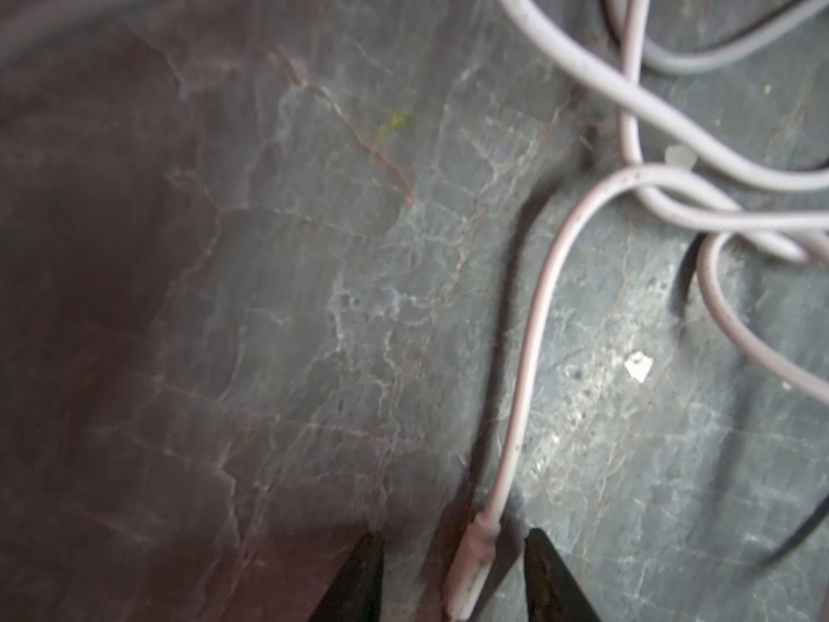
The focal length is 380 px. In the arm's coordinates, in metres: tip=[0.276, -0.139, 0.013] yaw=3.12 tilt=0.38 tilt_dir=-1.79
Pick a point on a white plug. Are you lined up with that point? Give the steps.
White plug: pixel (466, 578)
Going straight down, the gripper lands at: (452, 546)
Error right in the image ~ 0.003 m
Error up in the image ~ -0.007 m
Image right, in the arm's axes = (cos(yaw), sin(yaw)) = (cos(3.12), sin(3.12)) = (-1.000, 0.022)
Image up, in the arm's axes = (-sin(yaw), cos(yaw)) = (-0.022, -1.000)
Move = error right * image right + error up * image up = 0.003 * (-1.000, 0.022) + (-0.007) * (-0.022, -1.000) = (-0.003, 0.007) m
New position = tip + move = (0.276, -0.139) + (-0.003, 0.007) = (0.273, -0.132) m
Length of the move = sqrt((-0.003)**2 + 0.007**2) = 0.008 m
Lined up (within 0.02 m)? 0.008 < 0.02, so yes
